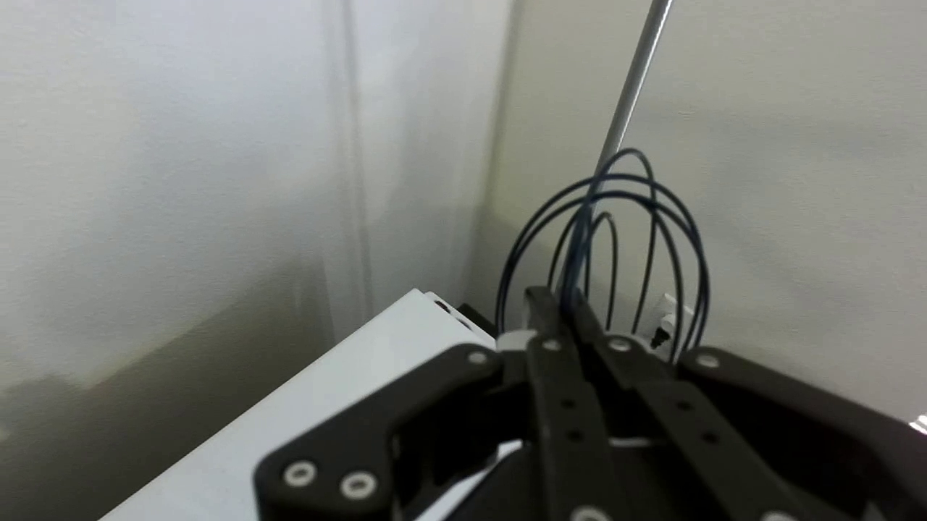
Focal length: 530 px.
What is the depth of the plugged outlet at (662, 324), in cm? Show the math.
Actual size ≈ 6.0 cm
Opposite edges: (645, 313), (675, 332)
Size in the image = √((675 − 645)² + (332 − 313)²) = 36 px
Depth = focal length × actual size / size in the image = 530 × 6.0 / 36 = 88.3 cm
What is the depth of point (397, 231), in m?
0.951
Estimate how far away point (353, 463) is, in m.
0.087
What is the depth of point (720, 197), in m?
0.765
